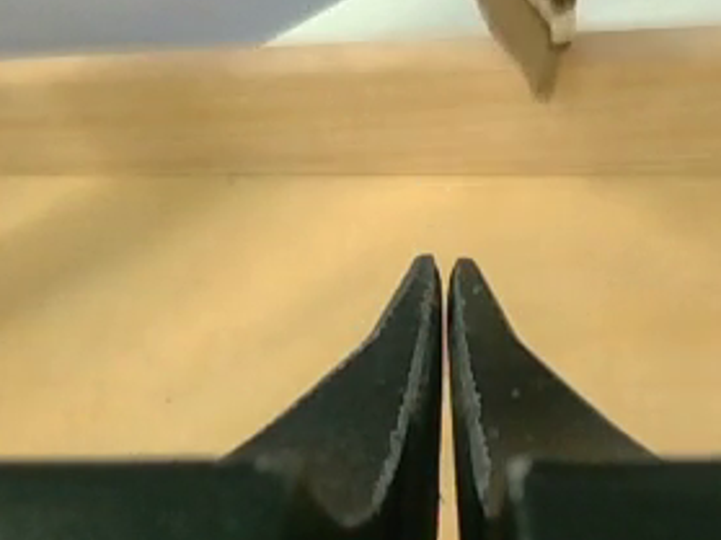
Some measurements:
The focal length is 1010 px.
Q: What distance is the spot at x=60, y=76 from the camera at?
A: 37 cm.
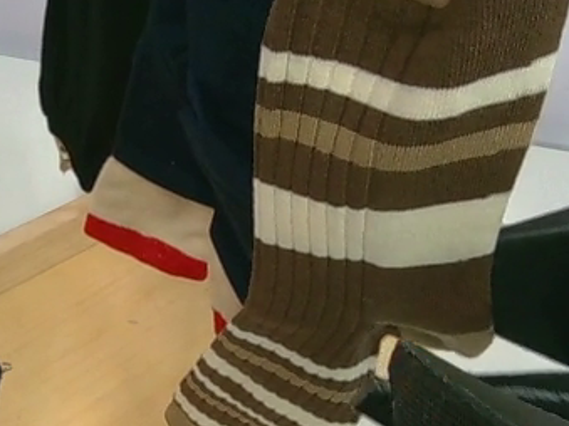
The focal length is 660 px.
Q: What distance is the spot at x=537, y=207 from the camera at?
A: 67 cm.
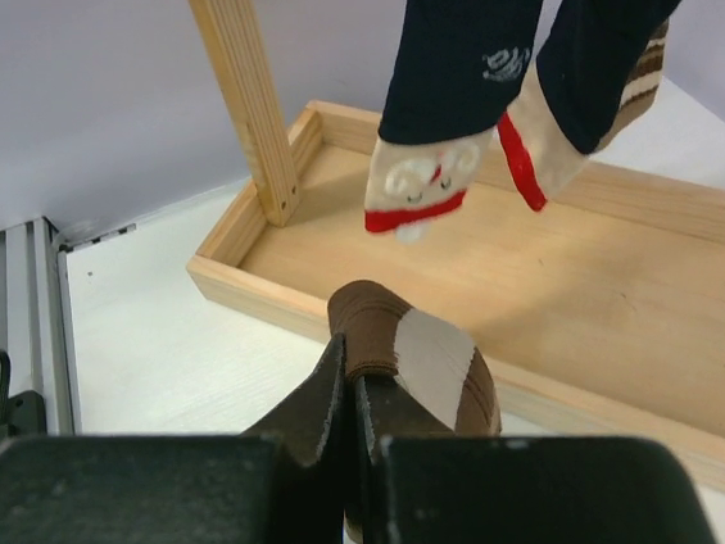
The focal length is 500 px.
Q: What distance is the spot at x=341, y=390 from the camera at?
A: 10 cm.
